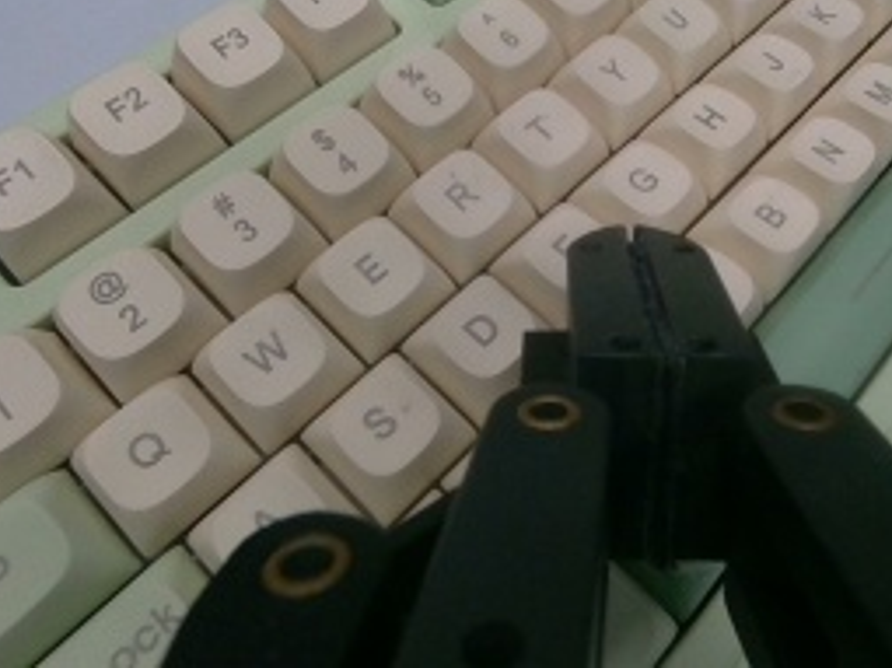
please estimate depth for the letter key at (508, 145)
I'd say 12.7 centimetres.
Give me the width of the letter key at (508, 145), please.
I'd say 1.7 centimetres.
